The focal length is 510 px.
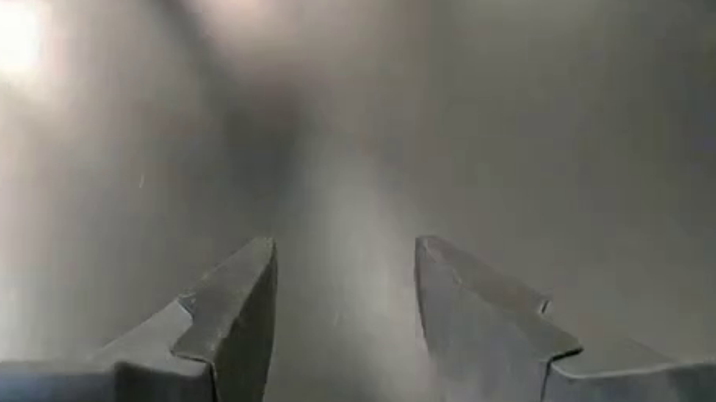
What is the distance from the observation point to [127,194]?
0.219m

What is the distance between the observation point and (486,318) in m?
0.077

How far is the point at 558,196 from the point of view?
182mm

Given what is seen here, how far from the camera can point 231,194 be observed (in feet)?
0.682

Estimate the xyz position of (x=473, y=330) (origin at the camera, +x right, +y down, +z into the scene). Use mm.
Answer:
(18, 20, 81)

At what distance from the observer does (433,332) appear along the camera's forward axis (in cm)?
9.7

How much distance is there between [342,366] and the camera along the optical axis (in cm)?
16.9

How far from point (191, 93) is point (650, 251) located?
0.199 m

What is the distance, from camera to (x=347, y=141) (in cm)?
21.0

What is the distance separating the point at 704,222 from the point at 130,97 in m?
0.245

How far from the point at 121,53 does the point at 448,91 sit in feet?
0.595

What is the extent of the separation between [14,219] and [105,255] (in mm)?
61

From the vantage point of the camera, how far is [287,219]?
0.198m

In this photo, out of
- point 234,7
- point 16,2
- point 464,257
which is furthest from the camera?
point 16,2

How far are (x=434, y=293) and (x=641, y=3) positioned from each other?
18.3cm

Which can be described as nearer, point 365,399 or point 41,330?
point 365,399

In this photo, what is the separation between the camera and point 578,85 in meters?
0.201

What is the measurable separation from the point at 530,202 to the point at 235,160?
4.66 inches

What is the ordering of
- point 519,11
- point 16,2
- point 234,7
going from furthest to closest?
1. point 16,2
2. point 234,7
3. point 519,11

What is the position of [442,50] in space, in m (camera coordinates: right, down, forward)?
(0.036, -0.066, 0.222)

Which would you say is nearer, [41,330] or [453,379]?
[453,379]

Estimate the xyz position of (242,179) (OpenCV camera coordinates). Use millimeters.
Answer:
(-49, -9, 211)

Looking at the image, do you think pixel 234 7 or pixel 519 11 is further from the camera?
pixel 234 7
